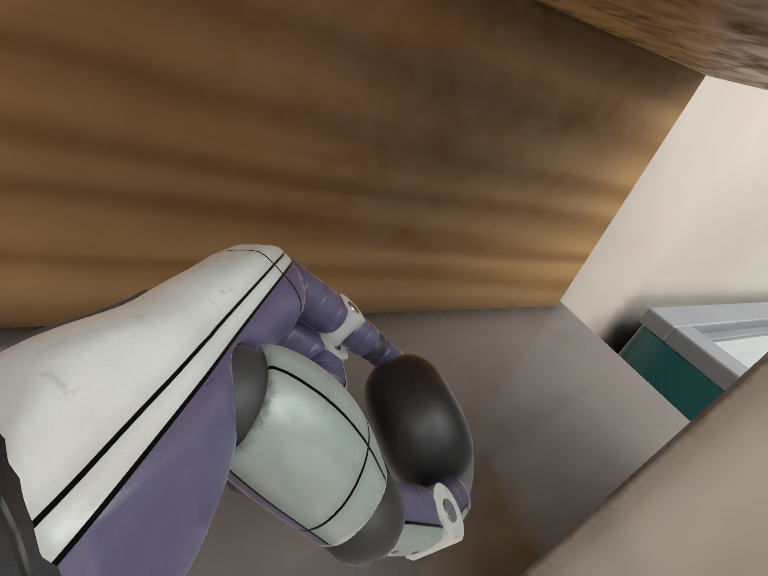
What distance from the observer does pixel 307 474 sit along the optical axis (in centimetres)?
8.0

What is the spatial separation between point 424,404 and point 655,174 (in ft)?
1.704

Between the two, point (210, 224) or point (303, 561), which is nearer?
point (303, 561)

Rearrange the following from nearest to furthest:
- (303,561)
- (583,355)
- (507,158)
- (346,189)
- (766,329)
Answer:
(303,561), (346,189), (507,158), (583,355), (766,329)

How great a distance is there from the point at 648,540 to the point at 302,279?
140 mm

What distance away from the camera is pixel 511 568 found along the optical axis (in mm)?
252

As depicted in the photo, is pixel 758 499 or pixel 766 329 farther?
pixel 766 329

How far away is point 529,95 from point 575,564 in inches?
12.86

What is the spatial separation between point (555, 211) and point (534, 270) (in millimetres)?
80

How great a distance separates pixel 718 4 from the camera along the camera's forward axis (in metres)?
0.155

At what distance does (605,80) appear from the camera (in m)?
0.353

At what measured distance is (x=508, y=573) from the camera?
24.9cm

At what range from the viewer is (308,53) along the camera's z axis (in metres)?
0.256

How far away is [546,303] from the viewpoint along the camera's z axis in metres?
0.538

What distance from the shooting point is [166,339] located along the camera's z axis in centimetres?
6.7

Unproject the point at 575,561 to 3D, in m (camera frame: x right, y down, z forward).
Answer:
(0.072, 0.103, 0.149)

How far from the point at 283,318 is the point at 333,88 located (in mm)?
222

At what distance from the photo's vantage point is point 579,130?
1.235 feet

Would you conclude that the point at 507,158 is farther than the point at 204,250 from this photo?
Yes

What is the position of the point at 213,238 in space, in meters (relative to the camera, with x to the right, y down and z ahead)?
(-0.132, -0.038, 0.309)

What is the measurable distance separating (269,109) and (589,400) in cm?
39.6

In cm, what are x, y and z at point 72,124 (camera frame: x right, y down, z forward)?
(-18.3, -9.6, 23.4)

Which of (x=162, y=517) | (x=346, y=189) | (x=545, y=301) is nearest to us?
(x=162, y=517)
